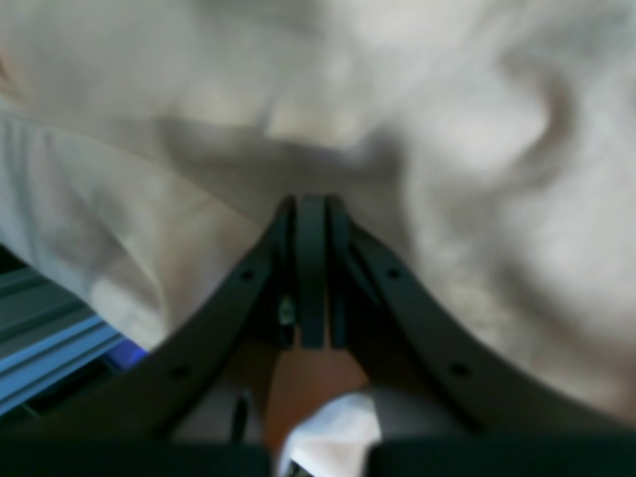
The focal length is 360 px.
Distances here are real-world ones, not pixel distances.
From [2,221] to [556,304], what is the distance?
0.212 meters

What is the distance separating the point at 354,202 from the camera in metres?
0.123

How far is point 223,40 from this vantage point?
0.132m

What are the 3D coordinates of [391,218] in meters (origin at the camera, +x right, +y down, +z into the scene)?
(0.024, -0.007, 0.120)

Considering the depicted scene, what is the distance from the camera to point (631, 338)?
0.109m

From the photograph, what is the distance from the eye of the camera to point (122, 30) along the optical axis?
0.467 ft

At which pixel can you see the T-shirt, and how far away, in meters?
[491,165], 0.119 meters

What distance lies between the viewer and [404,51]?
121mm

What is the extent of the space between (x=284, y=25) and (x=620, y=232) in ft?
0.419

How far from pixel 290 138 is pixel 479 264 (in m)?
0.075

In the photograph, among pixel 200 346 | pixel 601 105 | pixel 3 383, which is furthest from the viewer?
pixel 3 383

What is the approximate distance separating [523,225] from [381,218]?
0.147 feet

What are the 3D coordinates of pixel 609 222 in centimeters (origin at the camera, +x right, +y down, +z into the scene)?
(8.8, -0.5, 10.8)

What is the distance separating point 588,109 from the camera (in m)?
0.111

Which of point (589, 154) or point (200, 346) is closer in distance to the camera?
point (200, 346)

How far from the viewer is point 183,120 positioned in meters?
0.132

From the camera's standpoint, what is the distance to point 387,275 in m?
0.084
